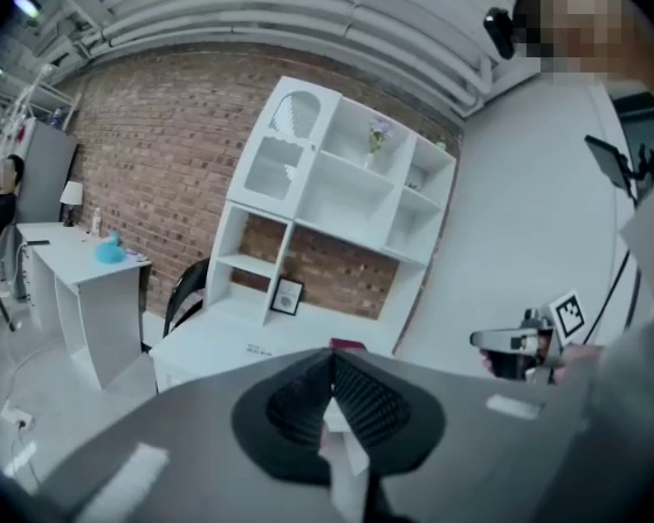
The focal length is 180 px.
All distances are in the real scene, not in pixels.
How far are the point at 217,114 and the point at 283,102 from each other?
611mm

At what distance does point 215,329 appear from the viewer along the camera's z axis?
0.614m

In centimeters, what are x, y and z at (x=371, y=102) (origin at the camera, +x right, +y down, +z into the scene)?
(31.2, -113.0, 98.3)

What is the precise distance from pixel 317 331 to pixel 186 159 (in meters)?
1.328

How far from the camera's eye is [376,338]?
99.6 centimetres

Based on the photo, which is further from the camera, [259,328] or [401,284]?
[401,284]

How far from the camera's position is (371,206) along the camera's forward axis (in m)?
1.003

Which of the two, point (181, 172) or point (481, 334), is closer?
point (481, 334)

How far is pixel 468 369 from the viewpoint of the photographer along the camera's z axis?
2.276ft

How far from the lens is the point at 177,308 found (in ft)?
1.781

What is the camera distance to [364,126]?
82.5 centimetres

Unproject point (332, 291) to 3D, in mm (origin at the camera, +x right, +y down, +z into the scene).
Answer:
(37, 195, 1115)

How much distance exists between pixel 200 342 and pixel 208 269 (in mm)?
318

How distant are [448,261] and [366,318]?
706 millimetres

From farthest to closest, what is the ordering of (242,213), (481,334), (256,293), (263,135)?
(256,293)
(242,213)
(263,135)
(481,334)

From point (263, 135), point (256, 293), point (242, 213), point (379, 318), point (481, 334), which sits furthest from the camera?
point (379, 318)

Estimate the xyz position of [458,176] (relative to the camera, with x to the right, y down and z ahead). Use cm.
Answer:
(106.1, -69.8, 115.9)

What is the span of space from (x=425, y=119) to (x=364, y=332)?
1.642 m

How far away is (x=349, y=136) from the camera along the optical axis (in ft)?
3.017

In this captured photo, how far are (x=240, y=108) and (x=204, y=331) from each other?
1299 mm

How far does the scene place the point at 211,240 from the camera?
0.966m

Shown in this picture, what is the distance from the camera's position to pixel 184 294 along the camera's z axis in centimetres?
58.7

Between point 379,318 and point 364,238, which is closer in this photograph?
point 364,238
